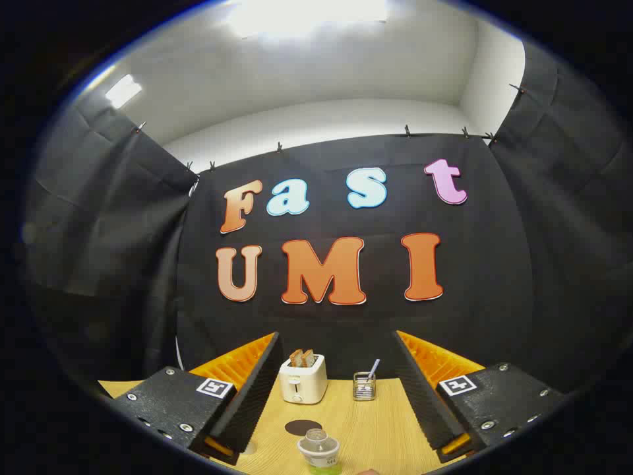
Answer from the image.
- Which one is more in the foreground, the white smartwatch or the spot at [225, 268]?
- white smartwatch not visible
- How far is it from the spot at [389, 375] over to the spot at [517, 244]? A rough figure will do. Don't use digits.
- eight hundred forty-three millimetres
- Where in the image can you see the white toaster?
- [302, 379]
